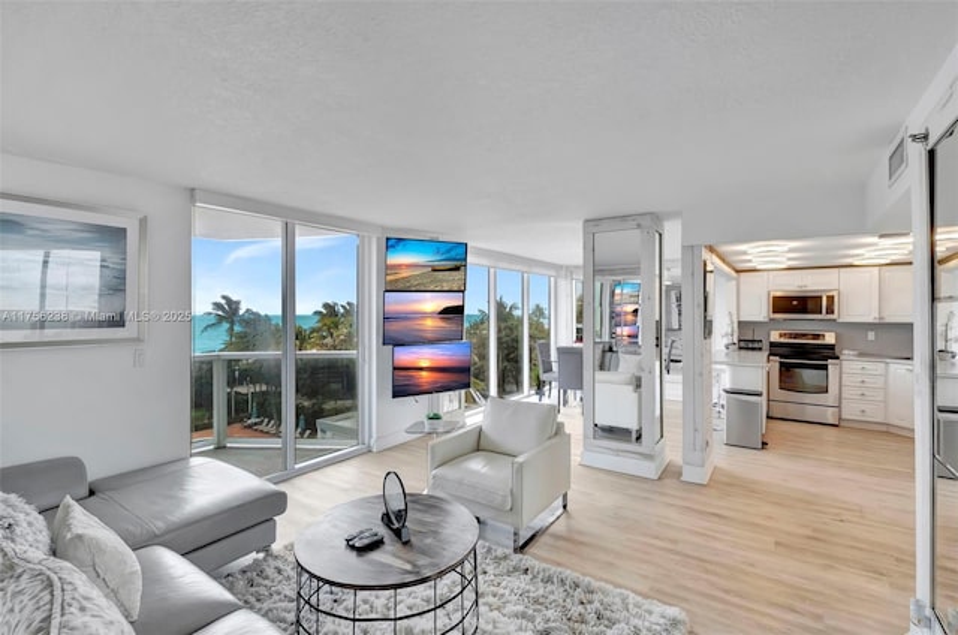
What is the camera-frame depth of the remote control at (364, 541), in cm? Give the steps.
Edges: (348, 546), (384, 536)
Real span parallel to the image plane ≈ 15.9 cm
Span in the image = sqrt((384 - 348)^2 + (546 - 536)^2) = 37 px
Focal length ≈ 450 px
Distance from the camera = focal length * real span / span in the image = 450 * 15.9 / 37 = 193.4 cm
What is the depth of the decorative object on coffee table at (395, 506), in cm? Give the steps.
Edges: (393, 470), (398, 539)
Real span parallel to the image plane ≈ 32.7 cm
Span in the image = sqrt((398 - 393)^2 + (539 - 470)^2) = 69 px
Distance from the camera = focal length * real span / span in the image = 450 * 32.7 / 69 = 213.3 cm
